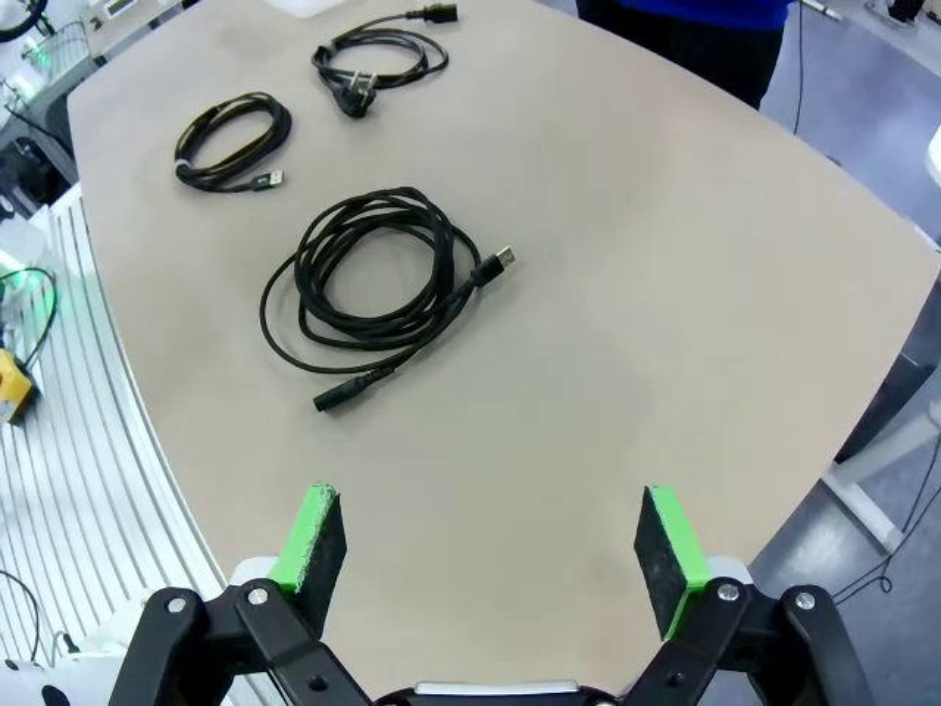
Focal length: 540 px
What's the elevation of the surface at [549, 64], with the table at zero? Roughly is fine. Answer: 0 mm
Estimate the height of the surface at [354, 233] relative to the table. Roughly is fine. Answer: 15 mm
